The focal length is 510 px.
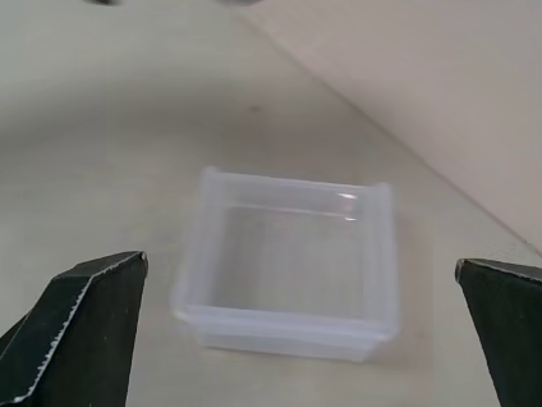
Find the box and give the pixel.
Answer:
(290, 261)

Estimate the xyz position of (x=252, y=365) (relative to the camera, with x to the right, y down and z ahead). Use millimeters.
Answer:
(-10, 87, 267)

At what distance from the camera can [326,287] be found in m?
0.29

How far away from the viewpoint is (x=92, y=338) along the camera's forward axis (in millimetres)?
72

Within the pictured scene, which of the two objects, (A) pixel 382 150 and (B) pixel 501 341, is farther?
(A) pixel 382 150

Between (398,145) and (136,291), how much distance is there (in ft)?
1.02

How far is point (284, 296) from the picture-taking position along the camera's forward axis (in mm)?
292

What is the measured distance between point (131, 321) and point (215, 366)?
0.607 ft

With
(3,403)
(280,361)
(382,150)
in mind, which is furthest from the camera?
(382,150)

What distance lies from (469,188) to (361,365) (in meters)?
0.15

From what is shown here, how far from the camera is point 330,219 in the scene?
326 mm

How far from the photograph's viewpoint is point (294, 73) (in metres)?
0.43

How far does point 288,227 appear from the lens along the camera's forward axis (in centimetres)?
32.3

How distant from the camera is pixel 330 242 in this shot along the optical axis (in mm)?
315

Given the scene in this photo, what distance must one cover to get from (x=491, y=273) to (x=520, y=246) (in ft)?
0.85

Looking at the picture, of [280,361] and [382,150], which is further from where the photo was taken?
[382,150]

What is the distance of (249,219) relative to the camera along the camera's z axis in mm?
327

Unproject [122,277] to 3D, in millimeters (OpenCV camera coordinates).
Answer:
(-26, 13, 88)
